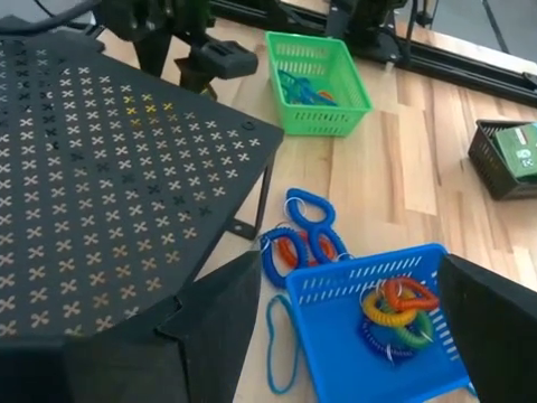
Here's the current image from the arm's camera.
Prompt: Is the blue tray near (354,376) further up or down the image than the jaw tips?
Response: down

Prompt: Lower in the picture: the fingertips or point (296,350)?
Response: point (296,350)

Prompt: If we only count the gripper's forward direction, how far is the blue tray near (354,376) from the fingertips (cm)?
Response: 13.4 cm

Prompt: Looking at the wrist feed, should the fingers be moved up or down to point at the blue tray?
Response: down

